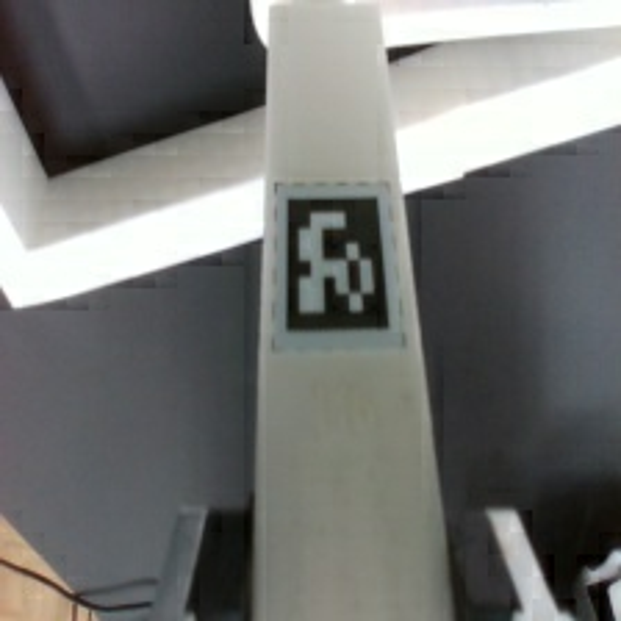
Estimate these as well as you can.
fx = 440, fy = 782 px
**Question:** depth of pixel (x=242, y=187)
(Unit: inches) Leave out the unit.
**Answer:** 7.7

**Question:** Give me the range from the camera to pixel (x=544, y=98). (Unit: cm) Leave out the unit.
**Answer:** 18.6

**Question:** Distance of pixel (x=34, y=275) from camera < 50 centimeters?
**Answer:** Yes

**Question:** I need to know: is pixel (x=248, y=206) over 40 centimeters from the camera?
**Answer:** No

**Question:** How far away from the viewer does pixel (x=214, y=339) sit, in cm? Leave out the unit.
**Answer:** 28.7

